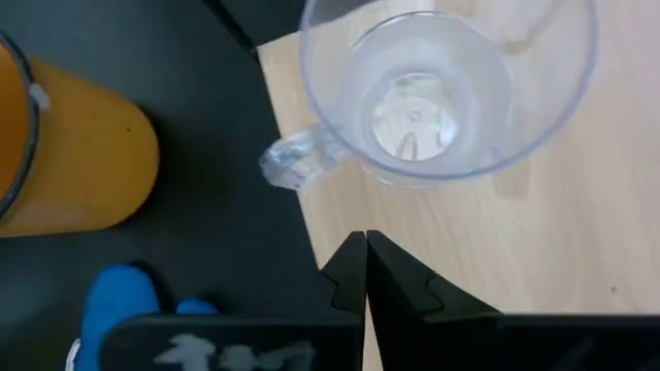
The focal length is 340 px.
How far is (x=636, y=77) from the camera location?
0.156 m

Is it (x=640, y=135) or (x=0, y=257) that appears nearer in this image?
(x=640, y=135)

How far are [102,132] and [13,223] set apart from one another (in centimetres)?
5.9

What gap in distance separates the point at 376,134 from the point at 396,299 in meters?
0.106

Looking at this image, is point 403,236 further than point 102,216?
No

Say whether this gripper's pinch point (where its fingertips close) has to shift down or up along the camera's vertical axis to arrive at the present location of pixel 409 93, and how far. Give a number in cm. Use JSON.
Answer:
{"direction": "up", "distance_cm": 6.3}

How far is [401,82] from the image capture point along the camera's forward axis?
0.527 ft

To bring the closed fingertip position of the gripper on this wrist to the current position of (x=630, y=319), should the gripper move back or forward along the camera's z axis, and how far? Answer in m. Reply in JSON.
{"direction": "back", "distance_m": 0.074}

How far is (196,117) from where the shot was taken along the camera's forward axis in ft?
0.785

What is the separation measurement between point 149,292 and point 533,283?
23.1 cm

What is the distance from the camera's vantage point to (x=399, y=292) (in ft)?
0.219

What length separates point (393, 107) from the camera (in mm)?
162

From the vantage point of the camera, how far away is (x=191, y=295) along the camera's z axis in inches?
9.05

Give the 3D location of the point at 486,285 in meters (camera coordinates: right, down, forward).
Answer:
(0.075, 0.048, 0.161)

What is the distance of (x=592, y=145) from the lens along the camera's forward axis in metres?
0.157

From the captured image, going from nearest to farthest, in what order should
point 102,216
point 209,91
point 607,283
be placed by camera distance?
point 607,283
point 102,216
point 209,91

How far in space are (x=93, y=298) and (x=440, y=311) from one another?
263mm

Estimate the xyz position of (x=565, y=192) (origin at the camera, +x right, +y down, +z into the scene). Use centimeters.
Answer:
(11.1, 0.3, 15.8)

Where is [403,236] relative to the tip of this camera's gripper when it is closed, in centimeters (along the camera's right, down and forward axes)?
(2.6, 0.7, 5.9)

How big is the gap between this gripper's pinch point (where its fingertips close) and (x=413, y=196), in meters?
0.068

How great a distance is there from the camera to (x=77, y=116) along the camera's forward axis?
167 mm

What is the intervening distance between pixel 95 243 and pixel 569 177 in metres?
0.302

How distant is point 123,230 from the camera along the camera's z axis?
0.241 metres

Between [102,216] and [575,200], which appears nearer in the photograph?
[575,200]

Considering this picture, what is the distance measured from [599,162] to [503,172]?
0.043 meters

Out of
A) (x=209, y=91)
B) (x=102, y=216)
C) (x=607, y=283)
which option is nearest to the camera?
(x=607, y=283)

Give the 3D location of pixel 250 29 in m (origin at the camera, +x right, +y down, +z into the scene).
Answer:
(-0.058, -0.112, 0.238)
